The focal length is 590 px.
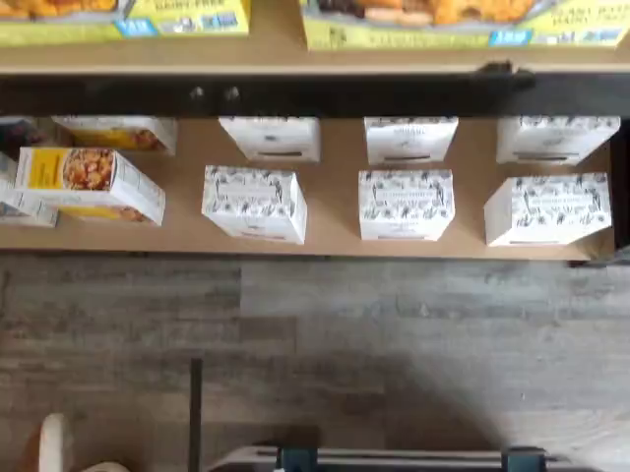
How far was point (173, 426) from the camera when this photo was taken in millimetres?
999

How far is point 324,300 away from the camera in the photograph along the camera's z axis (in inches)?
39.65

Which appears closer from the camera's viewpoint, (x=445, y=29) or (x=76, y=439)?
(x=445, y=29)

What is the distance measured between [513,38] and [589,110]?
0.252 feet

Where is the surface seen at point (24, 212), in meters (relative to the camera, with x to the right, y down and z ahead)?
(-0.449, -0.051, 0.896)

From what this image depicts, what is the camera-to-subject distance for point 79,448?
1.009 m

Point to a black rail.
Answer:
(316, 95)

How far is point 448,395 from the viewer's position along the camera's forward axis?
0.963 m

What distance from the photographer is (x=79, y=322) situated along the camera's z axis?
1043mm

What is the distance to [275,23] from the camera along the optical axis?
0.314 m

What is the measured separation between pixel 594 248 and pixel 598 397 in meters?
0.242

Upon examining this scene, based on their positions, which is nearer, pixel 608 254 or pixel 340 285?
pixel 608 254

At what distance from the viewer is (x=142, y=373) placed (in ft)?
3.340

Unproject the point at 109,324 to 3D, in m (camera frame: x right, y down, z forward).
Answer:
(-0.372, 0.134, 1.037)

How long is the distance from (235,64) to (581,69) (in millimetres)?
176

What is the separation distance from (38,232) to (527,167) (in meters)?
0.799

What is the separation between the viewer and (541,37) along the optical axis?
0.293 metres
